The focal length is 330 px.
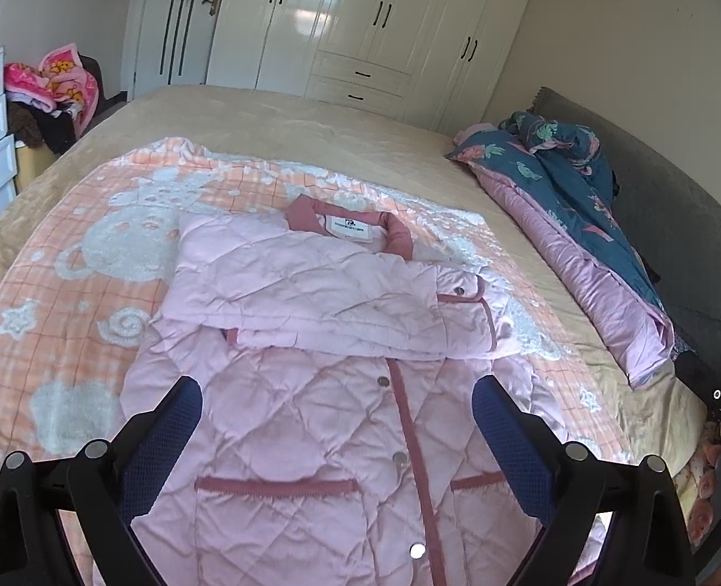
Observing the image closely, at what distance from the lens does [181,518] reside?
0.20m

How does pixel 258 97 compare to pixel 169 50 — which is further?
pixel 169 50

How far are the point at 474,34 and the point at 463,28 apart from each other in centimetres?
11.3

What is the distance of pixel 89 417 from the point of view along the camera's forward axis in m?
0.24

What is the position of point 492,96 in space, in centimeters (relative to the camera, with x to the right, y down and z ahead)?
(125.5, -179.5, 251.9)

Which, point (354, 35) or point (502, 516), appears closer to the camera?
point (502, 516)

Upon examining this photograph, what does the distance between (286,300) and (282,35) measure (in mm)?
2501

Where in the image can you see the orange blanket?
(81, 248)

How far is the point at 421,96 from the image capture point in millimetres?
2457

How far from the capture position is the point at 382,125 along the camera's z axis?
58.48 inches

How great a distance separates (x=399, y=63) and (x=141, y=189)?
8.152 feet

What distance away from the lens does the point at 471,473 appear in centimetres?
31.7

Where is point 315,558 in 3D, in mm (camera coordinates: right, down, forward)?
(-32, 217, 207)

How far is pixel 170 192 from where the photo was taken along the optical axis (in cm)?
54.9

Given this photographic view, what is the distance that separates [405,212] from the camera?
0.76 m

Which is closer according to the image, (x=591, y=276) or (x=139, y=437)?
(x=139, y=437)

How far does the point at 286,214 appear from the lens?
1.811 feet

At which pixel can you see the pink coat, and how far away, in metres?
(314,432), 0.304 metres

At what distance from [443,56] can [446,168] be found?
5.809 feet
